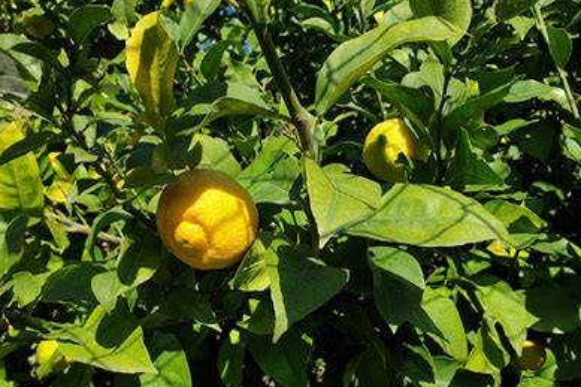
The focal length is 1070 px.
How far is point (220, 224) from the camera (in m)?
0.729
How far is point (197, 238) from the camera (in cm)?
72.6
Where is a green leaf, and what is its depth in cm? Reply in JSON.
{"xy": [429, 218], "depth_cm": 70.4}
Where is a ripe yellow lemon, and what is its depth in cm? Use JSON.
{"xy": [206, 220], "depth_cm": 72.1}
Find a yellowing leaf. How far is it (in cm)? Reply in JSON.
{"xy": [153, 64], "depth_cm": 72.0}
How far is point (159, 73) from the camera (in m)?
0.724
